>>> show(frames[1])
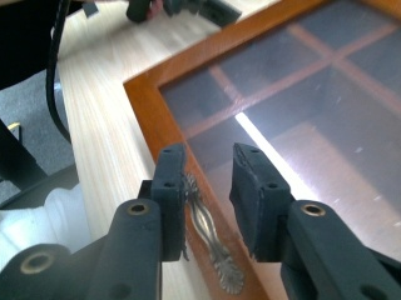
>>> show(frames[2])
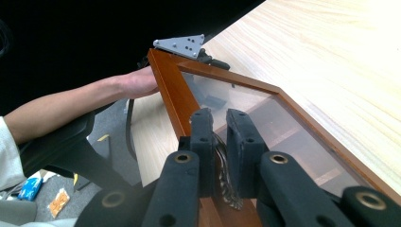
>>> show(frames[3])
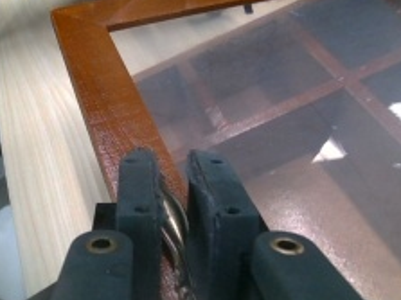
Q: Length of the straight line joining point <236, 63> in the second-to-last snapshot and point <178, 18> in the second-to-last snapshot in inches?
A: 12.4 inches
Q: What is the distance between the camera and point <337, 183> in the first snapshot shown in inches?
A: 7.3 inches
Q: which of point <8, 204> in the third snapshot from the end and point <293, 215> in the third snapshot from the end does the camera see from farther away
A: point <8, 204> in the third snapshot from the end
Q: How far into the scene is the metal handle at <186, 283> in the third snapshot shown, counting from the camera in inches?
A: 4.0 inches
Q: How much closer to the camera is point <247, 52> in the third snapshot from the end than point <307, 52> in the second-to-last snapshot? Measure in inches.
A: 6.0 inches
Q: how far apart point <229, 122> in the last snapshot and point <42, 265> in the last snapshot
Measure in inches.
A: 5.7 inches
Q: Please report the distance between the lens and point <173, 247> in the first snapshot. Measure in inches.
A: 3.1 inches
